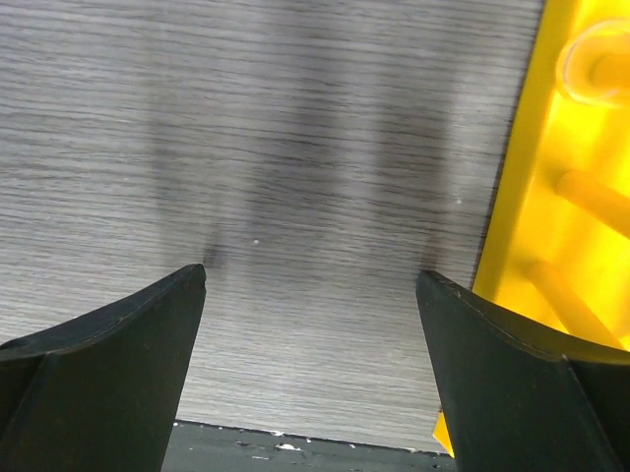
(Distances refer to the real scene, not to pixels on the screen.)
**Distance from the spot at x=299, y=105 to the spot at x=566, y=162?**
The distance separating the spot at x=566, y=162 and the spot at x=299, y=105 is roughly 3.4 inches.

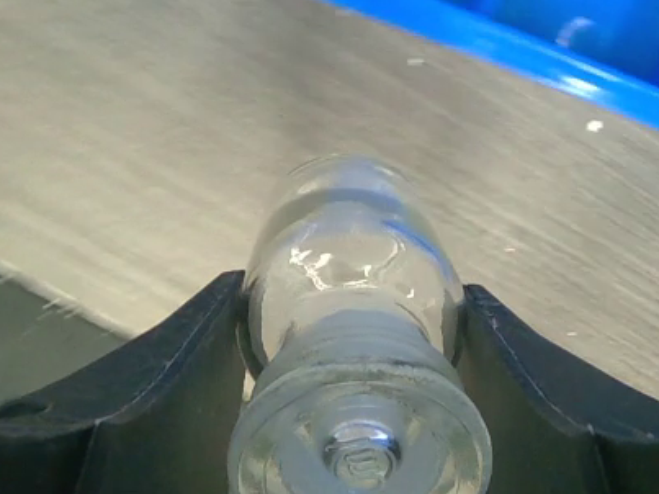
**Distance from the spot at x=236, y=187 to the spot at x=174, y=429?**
The distance separating the spot at x=174, y=429 and the spot at x=236, y=187 is roughly 7.8 inches.

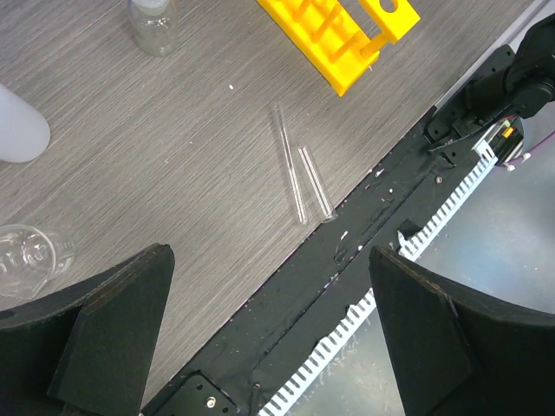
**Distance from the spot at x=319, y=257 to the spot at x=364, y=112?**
The distance separating the spot at x=364, y=112 and the spot at x=319, y=257 is roughly 7.7 inches.

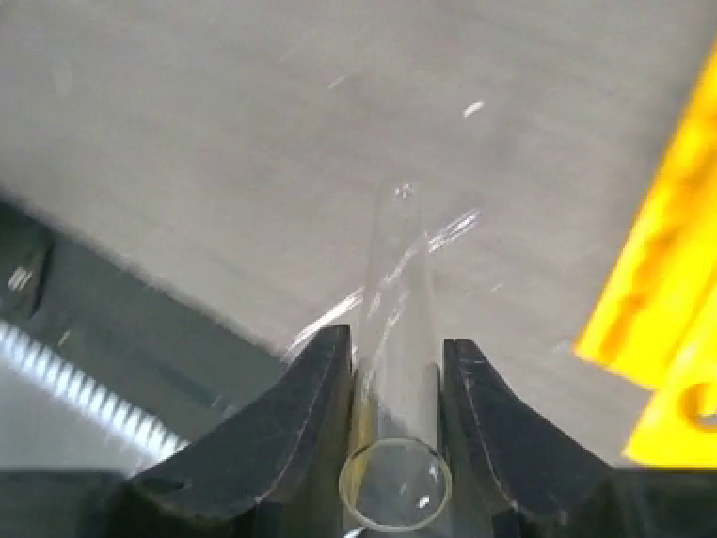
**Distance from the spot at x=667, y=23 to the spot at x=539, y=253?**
The distance separating the spot at x=539, y=253 and the spot at x=667, y=23 is roughly 5.1 inches.

